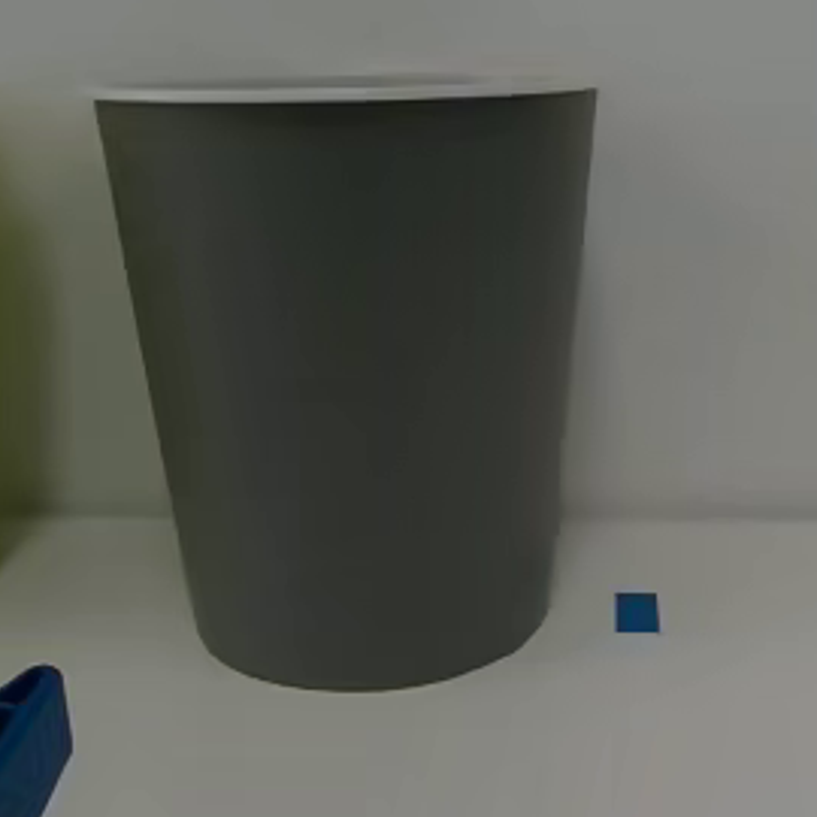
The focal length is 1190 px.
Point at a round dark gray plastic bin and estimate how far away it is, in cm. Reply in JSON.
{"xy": [358, 358], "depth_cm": 41.1}
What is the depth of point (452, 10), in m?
0.556
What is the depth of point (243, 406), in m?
0.423
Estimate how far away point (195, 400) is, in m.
0.436
